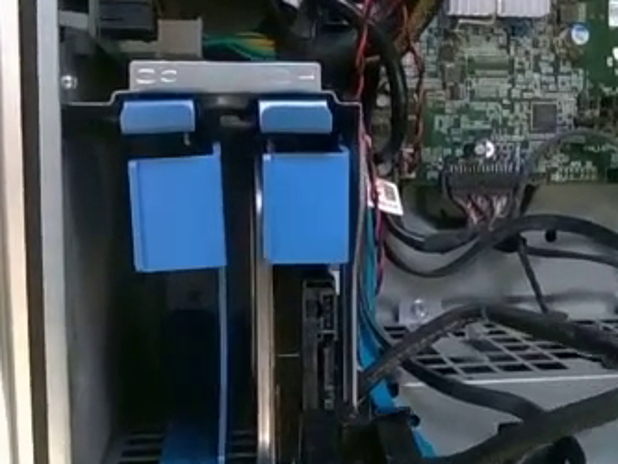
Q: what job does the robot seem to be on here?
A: It looks like work on the drive bay inside a computer, perhaps fitting or removing a drive.
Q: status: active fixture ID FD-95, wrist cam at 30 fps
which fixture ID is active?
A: The active fixture ID is FD-95.
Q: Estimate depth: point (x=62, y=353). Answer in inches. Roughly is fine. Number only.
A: 6
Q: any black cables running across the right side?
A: Yes, several black cables run across the right side.
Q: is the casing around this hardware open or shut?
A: It's open, with the parts inside exposed.
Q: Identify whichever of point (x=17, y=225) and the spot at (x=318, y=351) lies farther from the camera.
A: point (x=17, y=225)
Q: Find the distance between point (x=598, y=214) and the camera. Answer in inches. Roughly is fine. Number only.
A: 13
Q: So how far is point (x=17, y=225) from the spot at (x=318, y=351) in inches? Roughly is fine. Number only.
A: 7
